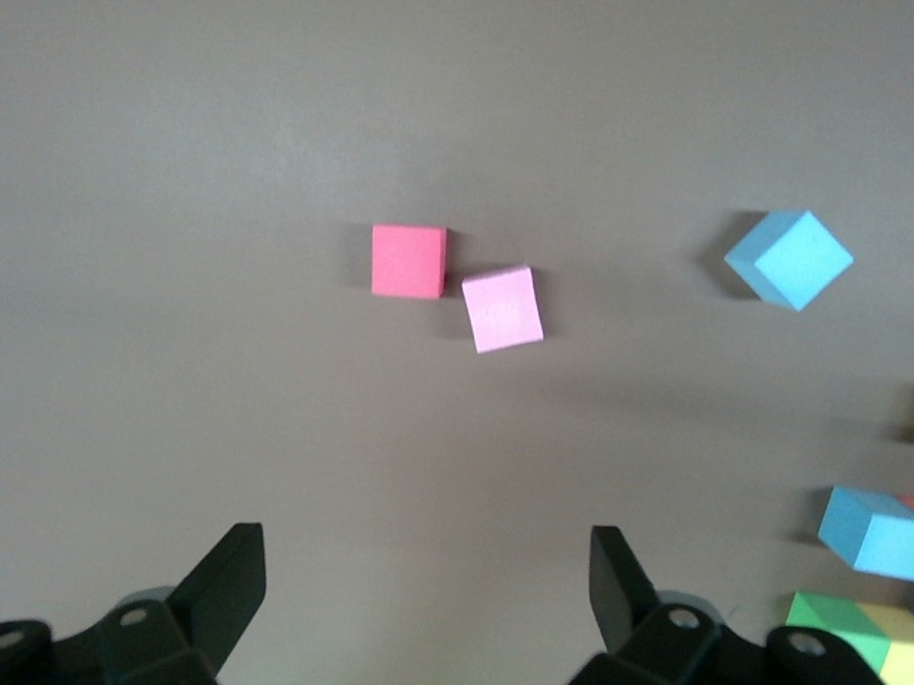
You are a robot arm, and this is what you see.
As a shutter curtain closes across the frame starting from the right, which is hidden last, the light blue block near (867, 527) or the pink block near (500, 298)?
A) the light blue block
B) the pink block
B) the pink block
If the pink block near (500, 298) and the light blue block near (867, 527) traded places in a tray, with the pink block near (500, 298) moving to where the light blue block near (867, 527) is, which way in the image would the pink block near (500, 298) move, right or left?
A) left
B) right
B) right
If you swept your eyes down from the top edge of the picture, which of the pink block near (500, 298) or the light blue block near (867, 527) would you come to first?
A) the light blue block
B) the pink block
B) the pink block
